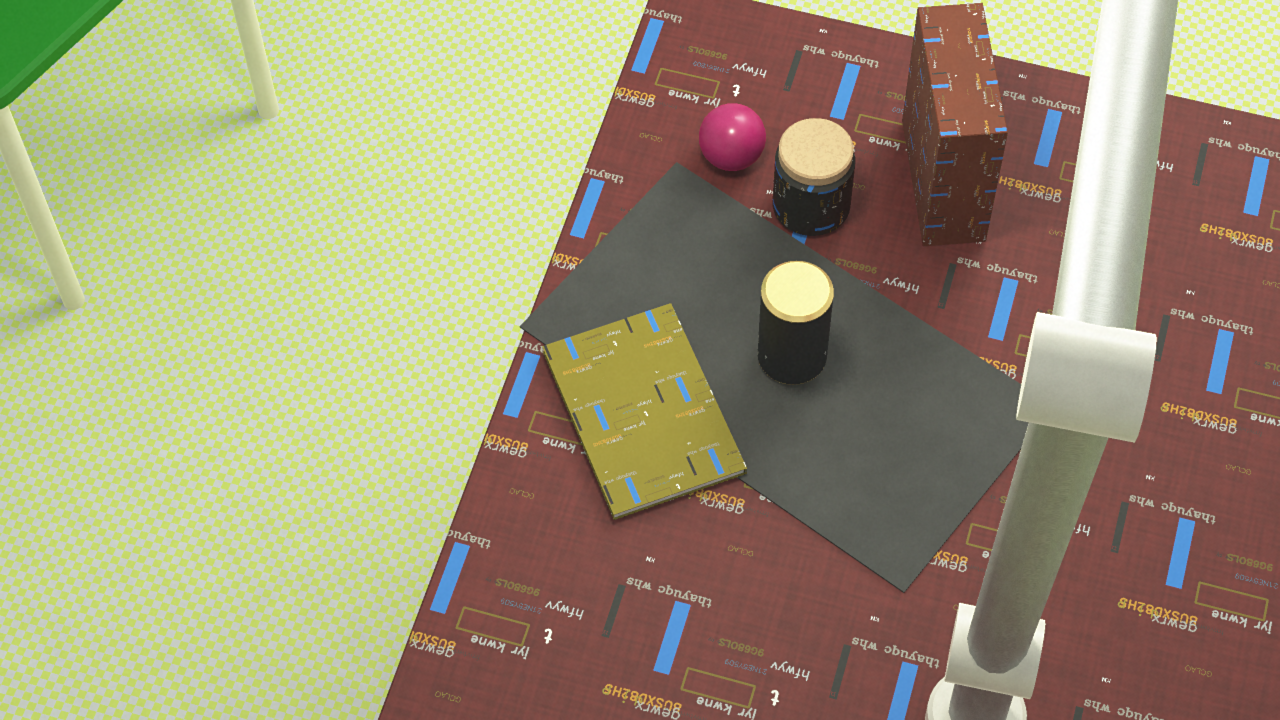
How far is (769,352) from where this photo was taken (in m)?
2.259

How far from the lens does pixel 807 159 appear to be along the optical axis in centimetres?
230.6

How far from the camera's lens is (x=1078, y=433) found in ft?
4.781

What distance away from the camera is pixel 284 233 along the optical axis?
320.3 centimetres

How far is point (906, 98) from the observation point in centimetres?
240.9

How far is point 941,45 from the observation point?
2270mm

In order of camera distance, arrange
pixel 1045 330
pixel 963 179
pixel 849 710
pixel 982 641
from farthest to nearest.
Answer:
pixel 963 179
pixel 849 710
pixel 982 641
pixel 1045 330

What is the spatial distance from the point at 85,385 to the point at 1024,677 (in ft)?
5.063

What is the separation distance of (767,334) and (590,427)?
187 millimetres

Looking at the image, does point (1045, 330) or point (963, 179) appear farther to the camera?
point (963, 179)

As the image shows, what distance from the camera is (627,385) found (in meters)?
2.285

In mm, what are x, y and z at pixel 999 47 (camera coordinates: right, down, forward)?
(495, -431, 3343)

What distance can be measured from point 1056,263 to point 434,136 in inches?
45.72

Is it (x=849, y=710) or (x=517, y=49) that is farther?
(x=517, y=49)

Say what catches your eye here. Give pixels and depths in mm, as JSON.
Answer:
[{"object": "ball", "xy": [732, 137], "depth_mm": 2370}, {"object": "can", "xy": [794, 322], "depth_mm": 2194}]

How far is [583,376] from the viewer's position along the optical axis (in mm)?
2290

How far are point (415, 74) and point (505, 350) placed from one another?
18.18 inches

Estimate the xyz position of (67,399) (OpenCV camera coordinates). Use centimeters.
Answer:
(-72.7, 5.0, 308.0)
